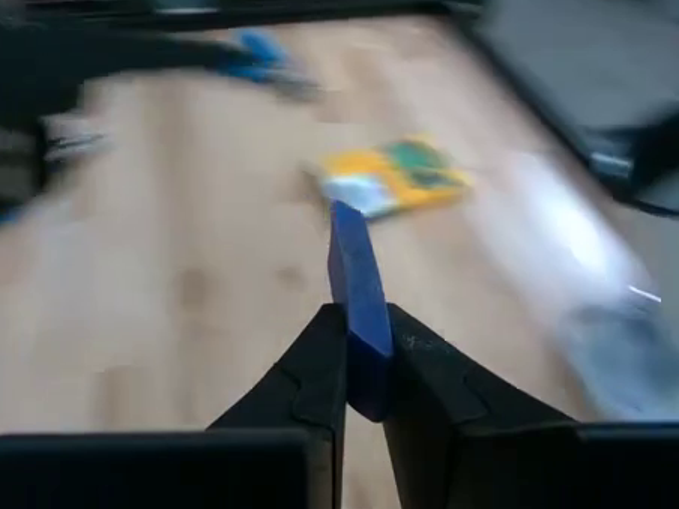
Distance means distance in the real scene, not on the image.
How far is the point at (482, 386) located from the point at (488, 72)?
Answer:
0.548 metres
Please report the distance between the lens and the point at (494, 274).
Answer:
0.362 metres
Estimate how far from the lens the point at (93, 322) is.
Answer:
0.306 metres
